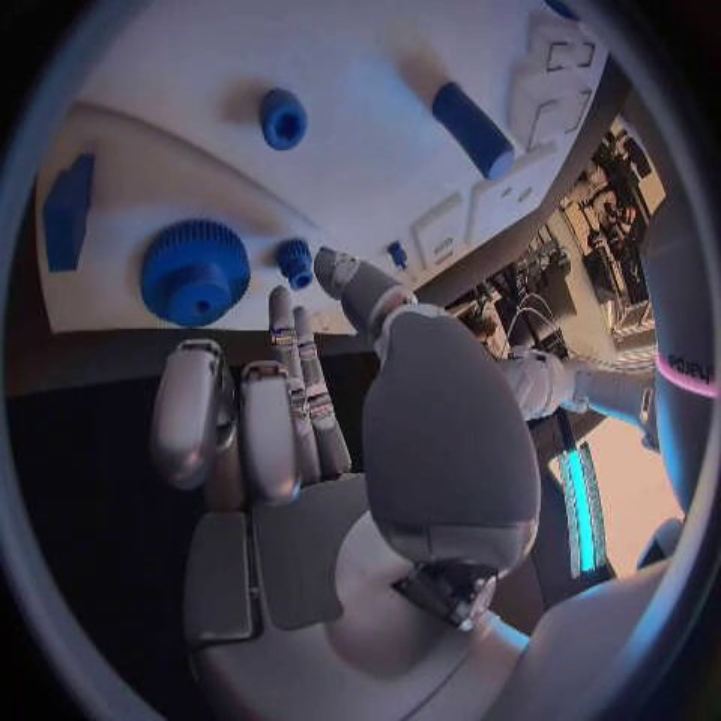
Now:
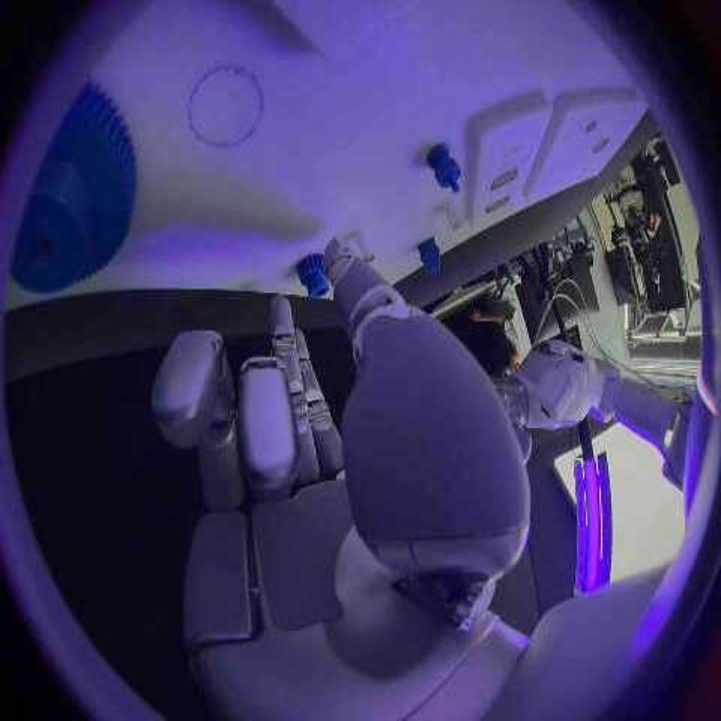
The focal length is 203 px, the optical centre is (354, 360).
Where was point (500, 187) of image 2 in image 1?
[444, 247]
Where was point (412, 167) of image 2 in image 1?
[379, 254]
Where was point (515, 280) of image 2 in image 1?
[494, 297]
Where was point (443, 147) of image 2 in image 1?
[397, 240]
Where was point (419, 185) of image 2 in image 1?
[385, 261]
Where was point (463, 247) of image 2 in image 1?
[428, 285]
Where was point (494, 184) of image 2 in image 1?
[438, 247]
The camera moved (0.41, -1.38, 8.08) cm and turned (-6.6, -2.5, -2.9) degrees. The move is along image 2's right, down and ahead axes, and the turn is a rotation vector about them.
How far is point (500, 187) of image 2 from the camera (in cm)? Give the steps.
Match in image 1: (444, 247)
Lens distortion: too large to triangulate
Depth ≈ 11.5 cm
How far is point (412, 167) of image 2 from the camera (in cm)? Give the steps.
Match in image 1: (379, 254)
Lens distortion: too large to triangulate
Depth ≈ 9.2 cm
